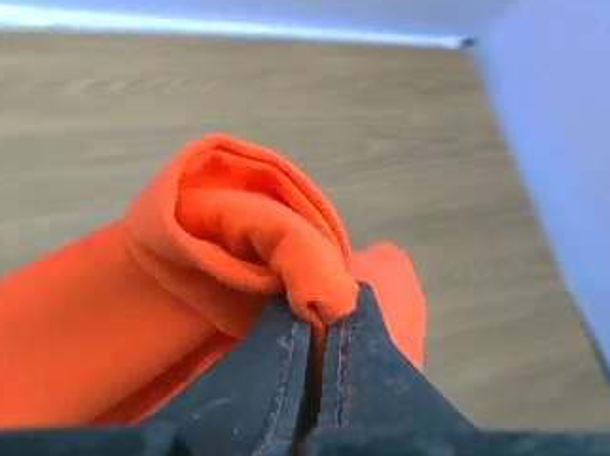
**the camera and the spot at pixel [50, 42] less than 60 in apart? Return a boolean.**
True

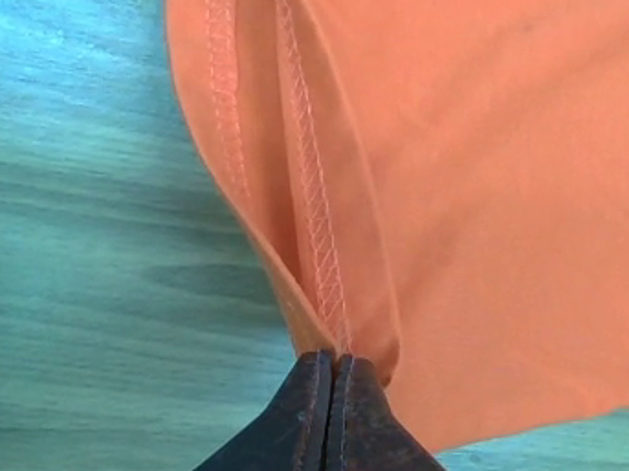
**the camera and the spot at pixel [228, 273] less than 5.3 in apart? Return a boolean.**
False

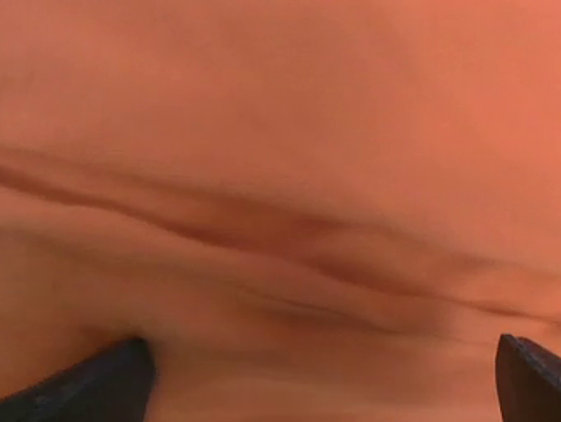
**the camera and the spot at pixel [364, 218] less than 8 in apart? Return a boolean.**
True

